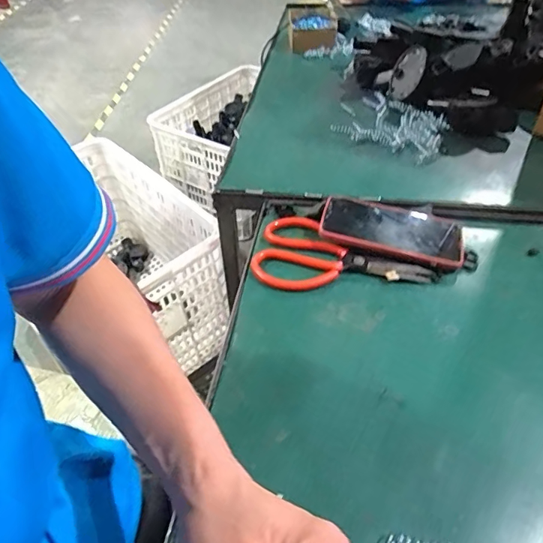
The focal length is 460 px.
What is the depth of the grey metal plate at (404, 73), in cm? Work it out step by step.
Opposite edges: (426, 49), (389, 97)
Real span ~ 10.6 cm
Span in the image = sqrt((426 - 389)**2 + (97 - 49)**2) = 61 px
Distance from the camera = focal length * real span / span in the image = 460 * 10.6 / 61 = 79.9 cm
